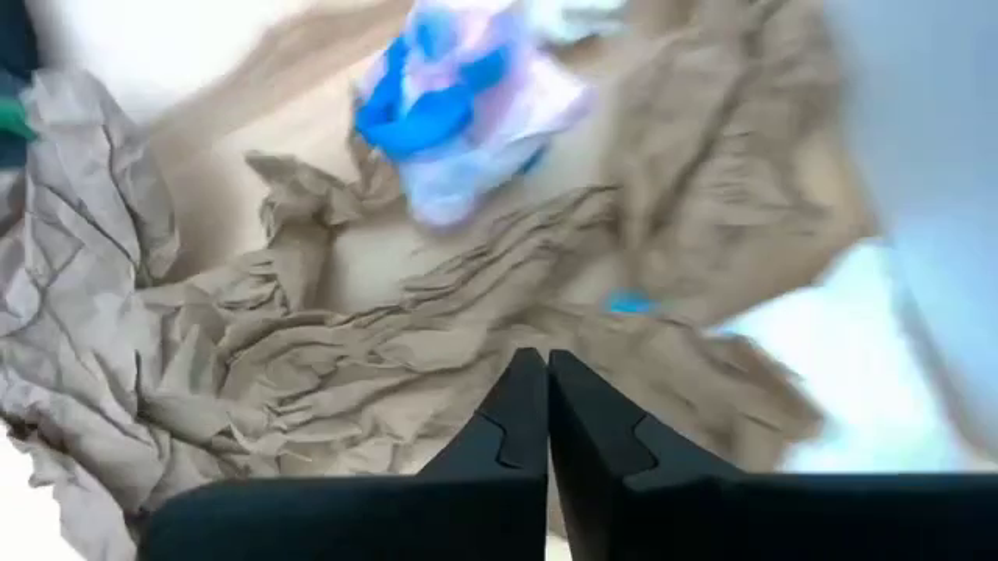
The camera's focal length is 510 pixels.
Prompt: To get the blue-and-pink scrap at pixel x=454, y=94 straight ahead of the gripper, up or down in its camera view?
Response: Up

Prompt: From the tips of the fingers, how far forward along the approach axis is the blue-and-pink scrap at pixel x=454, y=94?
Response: Approx. 27 mm

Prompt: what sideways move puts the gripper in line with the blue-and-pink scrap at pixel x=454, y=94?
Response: Left 21 mm

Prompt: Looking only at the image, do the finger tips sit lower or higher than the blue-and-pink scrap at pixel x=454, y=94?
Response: Lower

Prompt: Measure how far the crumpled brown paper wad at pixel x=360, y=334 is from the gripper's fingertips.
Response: Approx. 59 mm

